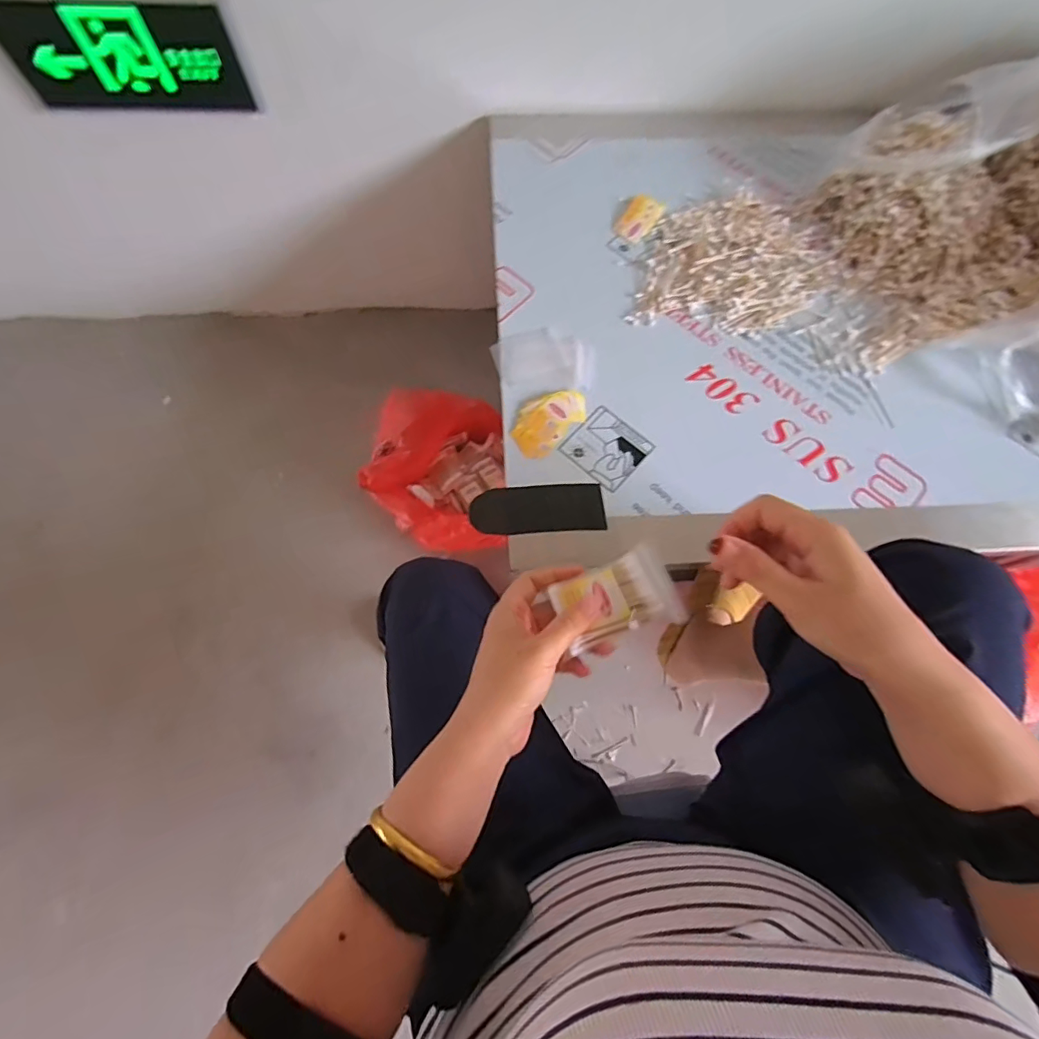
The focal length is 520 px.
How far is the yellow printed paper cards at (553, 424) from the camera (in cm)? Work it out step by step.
Edges: (520, 453), (583, 394)
Real size ~ 11.1 cm
Size in pixels = sqrt((583 - 520)**2 + (453 - 394)**2) = 86 px
Depth = focal length * real size / size in pixels = 520 * 11.1 / 86 = 67.1 cm
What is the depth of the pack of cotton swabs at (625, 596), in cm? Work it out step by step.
Edges: (557, 615), (667, 571)
Real size ~ 8.6 cm
Size in pixels = sqrt((667 - 557)**2 + (615 - 571)**2) = 118 px
Depth = focal length * real size / size in pixels = 520 * 8.6 / 118 = 37.9 cm
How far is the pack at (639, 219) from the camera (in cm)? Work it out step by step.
Edges: (651, 196), (623, 241)
Real size ~ 8.0 cm
Size in pixels = sqrt((651 - 623)**2 + (241 - 196)**2) = 53 px
Depth = focal length * real size / size in pixels = 520 * 8.0 / 53 = 78.5 cm
